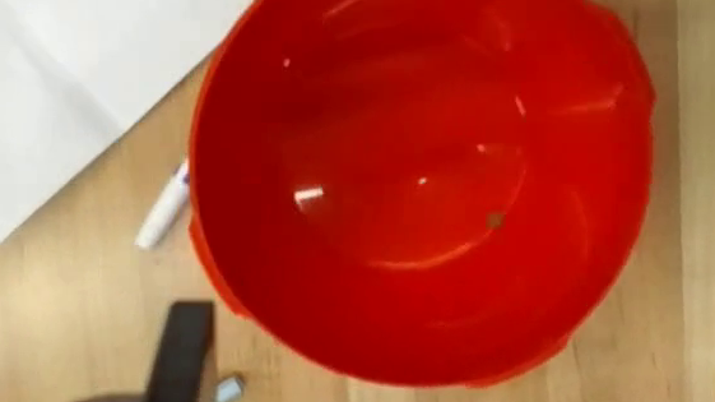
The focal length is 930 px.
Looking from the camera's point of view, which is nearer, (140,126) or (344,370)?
(344,370)

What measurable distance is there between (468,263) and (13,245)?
175 millimetres

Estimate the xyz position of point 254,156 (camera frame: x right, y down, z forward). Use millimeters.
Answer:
(-36, -15, 322)

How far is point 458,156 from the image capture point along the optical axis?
34.5cm

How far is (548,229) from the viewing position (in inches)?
12.84

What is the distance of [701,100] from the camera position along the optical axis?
357 mm

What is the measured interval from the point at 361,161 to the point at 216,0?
8.1cm

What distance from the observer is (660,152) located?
14.12 inches

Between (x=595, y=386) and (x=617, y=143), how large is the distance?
116 mm

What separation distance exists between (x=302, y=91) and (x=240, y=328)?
0.322 feet

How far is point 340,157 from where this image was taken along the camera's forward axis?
34.4 cm

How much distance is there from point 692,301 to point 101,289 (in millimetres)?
228

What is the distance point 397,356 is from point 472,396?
0.291ft

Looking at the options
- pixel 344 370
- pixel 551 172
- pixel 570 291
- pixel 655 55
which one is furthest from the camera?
pixel 655 55

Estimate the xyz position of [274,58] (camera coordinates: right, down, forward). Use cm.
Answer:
(-2.8, -4.7, 31.1)

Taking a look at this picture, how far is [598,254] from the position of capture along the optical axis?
0.980 ft

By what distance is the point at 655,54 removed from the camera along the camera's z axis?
1.166ft

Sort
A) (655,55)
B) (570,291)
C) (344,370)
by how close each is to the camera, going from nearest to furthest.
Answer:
(344,370) → (570,291) → (655,55)

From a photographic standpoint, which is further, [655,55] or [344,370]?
[655,55]

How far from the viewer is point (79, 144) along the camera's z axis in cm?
35.2

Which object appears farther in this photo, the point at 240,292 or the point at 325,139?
the point at 325,139

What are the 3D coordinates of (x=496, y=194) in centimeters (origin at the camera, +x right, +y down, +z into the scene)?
(5.0, -0.2, 34.6)

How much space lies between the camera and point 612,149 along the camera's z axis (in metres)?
0.298
